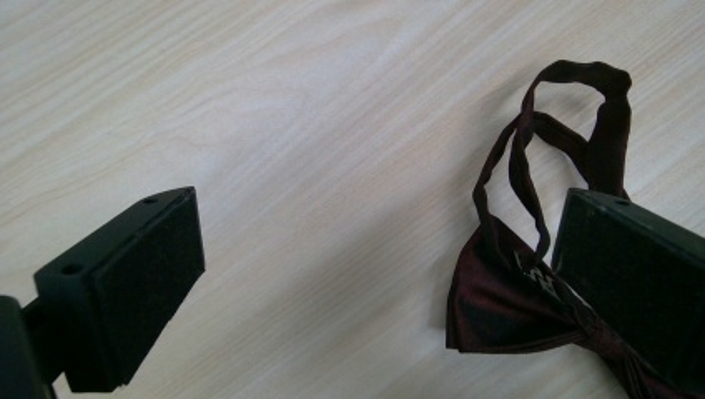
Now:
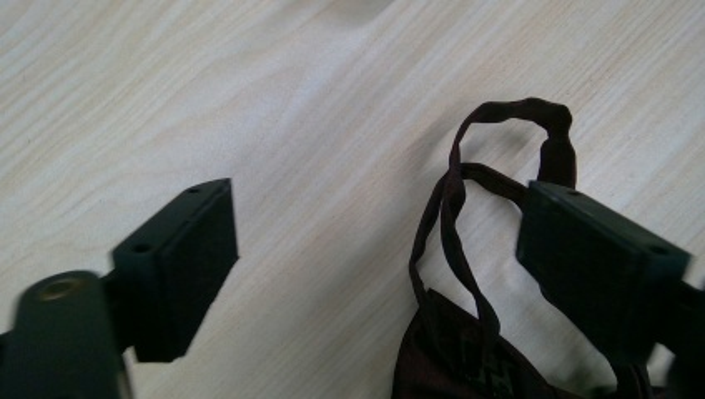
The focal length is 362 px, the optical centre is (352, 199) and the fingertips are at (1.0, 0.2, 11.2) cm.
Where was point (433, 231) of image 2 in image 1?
[501, 162]
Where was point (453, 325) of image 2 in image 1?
[508, 244]
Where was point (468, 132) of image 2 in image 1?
[537, 88]
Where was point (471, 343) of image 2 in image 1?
[526, 256]
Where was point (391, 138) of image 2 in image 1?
[468, 88]
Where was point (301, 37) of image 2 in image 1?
out of view
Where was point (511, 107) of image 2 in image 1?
[580, 68]
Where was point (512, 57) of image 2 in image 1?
[581, 34]
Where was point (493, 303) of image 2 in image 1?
[552, 229]
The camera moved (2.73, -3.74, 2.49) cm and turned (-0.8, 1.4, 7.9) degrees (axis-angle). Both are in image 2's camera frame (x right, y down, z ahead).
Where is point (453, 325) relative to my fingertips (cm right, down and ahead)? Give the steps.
Same point in image 1: (508, 244)
Lens distortion: small
Without the rotation = (508, 244) rotated by (0.8, -1.4, -7.9) degrees = (502, 217)
Shift in y = 217 - 325 = -108 px
Pixels from centre = 217 - 199 = 18 px
Depth = (focal length * move down - pixels from centre * move ahead) / shift = (362 * (-3.74) - 18 * 2.49) / (-108) = (-1353.88 - 44.82) / (-108) = -1398.7 / (-108) = 13.0 cm
Right of the camera = (x - centre x) * depth / focal length = (453 - 352) * 13.0 / 362 = 3.6 cm
Down from the camera = (y - centre y) * depth / focal length = (325 - 199) * 13.0 / 362 = 4.5 cm
From the fingertips = (right, down, depth) - fingertips = (3.6, 4.5, 13.0) - (1.0, 0.2, 11.2) = (2.6, 4.3, 1.8) cm
Between the fingers? no
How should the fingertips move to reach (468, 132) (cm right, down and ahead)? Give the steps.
Same point in image 1: (537, 88)
Lens distortion: small
Without the rotation = (537, 88) rotated by (0.8, -1.4, -7.9) degrees = (510, 60)
Shift in y = 60 - 132 = -72 px
Pixels from centre = 60 - 199 = -139 px
Depth = (focal length * move down - pixels from centre * move ahead) / shift = (362 * (-3.74) - (-139) * 2.49) / (-72) = (-1353.88 - (-346.11)) / (-72) = -1007.77 / (-72) = 14.0 cm
Right of the camera = (x - centre x) * depth / focal length = (468 - 352) * 14.0 / 362 = 4.5 cm
Down from the camera = (y - centre y) * depth / focal length = (132 - 199) * 14.0 / 362 = -2.6 cm
From the fingertips = (right, down, depth) - fingertips = (4.5, -2.6, 14.0) - (1.0, 0.2, 11.2) = (3.5, -2.8, 2.8) cm
Between the fingers? no
